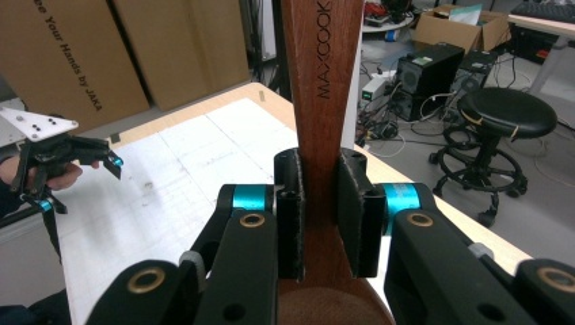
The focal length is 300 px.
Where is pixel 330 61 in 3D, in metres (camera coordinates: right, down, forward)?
(0.011, -0.025, 0.074)

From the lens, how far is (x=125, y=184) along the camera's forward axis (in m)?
0.609

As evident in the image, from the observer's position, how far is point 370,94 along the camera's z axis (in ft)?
6.066

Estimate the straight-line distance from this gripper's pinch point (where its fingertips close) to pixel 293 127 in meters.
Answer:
0.635

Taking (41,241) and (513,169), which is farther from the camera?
(513,169)

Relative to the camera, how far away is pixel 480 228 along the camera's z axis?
1.586 feet

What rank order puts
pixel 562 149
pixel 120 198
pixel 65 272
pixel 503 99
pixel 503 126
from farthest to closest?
1. pixel 562 149
2. pixel 503 99
3. pixel 503 126
4. pixel 120 198
5. pixel 65 272

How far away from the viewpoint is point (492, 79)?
227.1 cm

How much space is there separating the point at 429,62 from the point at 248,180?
4.720ft

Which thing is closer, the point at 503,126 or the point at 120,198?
the point at 120,198

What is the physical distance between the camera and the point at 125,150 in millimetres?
696

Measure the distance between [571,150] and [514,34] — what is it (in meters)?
1.442

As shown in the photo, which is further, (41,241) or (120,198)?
(41,241)

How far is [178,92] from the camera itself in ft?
6.822

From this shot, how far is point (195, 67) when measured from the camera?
6.775 feet

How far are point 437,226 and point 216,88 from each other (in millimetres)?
2334

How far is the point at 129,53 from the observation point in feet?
6.309

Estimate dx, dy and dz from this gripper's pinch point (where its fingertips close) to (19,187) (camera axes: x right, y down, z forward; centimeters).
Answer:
(-38.0, 2.9, 29.4)

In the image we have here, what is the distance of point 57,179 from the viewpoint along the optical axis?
0.480 m

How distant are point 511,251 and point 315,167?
0.511 metres

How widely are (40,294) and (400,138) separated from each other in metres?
1.868

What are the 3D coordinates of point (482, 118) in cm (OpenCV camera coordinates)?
(70.5, -15.8, 105.9)

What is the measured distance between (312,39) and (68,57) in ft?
6.956

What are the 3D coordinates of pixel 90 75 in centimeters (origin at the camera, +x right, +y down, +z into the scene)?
(-120.2, -53.2, 178.5)

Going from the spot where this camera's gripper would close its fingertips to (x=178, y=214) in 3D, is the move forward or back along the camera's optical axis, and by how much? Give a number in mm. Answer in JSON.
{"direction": "forward", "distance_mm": 427}

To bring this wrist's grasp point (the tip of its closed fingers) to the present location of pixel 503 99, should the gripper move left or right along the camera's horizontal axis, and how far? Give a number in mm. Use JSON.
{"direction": "right", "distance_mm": 825}

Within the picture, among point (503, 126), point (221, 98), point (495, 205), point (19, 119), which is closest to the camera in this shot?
point (19, 119)
